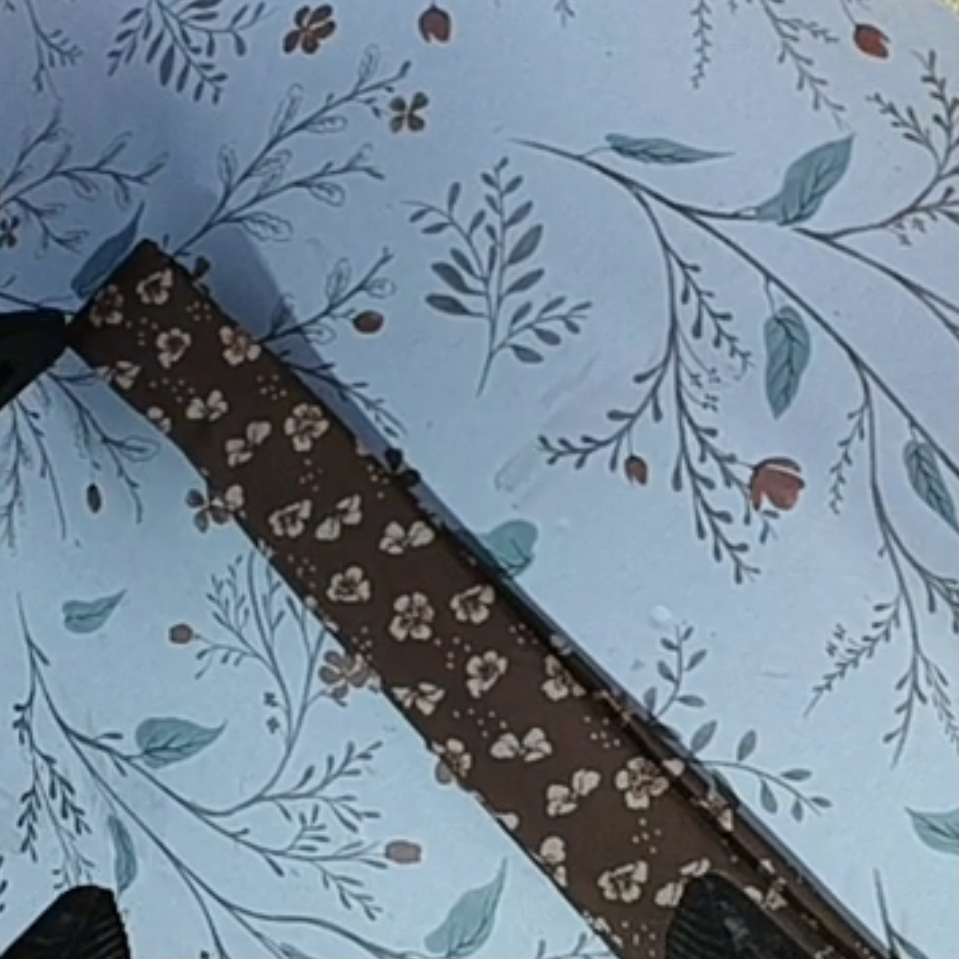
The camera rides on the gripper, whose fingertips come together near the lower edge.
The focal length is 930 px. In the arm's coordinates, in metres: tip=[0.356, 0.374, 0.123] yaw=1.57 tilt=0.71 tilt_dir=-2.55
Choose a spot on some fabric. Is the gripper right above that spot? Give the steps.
Fabric: pixel (601, 797)
Spot straight below the gripper: (605, 750)
Error right in the image ≈ -0.001 m
Error up in the image ≈ -0.010 m
Image right, in the arm's axes = (cos(yaw), sin(yaw)) = (cos(1.57), sin(1.57)) = (0.001, 1.000)
Image up, in the arm's axes = (-sin(yaw), cos(yaw)) = (-1.000, 0.001)
Move = error right · image right + error up · image up = -0.001 · (0.001, 1.000) + (-0.010) · (-1.000, 0.001) = (0.010, -0.001) m
Target = tip + move = (0.356, 0.374) + (0.010, -0.001) = (0.366, 0.373) m
Distance to move = √(0.010² + (-0.001)²) = 0.010 m
Lined up (within 0.02 m)? 0.010 < 0.02, so yes
